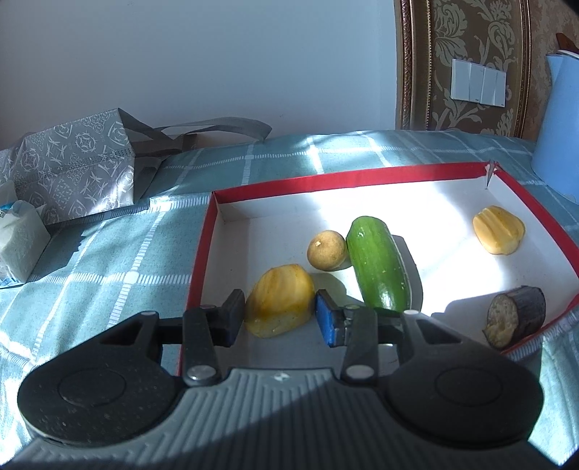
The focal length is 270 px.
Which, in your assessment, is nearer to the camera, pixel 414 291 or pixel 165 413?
pixel 165 413

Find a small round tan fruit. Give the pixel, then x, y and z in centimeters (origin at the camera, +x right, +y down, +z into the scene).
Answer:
[326, 249], at (3.0, 1.3, 17.9)

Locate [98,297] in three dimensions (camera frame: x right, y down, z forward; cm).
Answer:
(-15.8, 5.9, 18.9)

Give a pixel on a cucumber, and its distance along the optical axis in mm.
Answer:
(378, 263), 154 mm

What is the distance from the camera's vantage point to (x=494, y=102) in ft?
1.355

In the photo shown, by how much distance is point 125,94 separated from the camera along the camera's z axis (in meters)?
0.475

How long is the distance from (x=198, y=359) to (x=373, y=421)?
47 millimetres

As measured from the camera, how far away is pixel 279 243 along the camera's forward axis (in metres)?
0.217

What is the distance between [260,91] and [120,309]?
1.580 feet

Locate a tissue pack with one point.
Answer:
(20,246)

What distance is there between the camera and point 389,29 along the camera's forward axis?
371 mm

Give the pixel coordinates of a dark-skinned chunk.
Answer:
(515,315)

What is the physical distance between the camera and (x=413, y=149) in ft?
1.157

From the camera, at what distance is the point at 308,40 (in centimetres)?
43.7

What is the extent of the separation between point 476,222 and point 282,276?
0.605 ft

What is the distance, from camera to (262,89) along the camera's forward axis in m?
0.500

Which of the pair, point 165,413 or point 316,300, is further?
point 316,300

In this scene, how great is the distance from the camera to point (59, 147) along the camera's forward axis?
24.3 cm

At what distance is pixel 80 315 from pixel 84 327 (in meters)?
0.016

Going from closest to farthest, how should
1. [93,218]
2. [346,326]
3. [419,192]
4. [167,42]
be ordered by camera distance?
[346,326]
[419,192]
[93,218]
[167,42]

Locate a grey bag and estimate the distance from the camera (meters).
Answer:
(75, 169), 0.266 meters

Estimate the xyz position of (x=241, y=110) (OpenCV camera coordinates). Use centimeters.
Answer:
(-8.4, -25.0, 52.5)

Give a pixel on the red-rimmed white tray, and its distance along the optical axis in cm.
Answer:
(347, 174), 24.1 cm
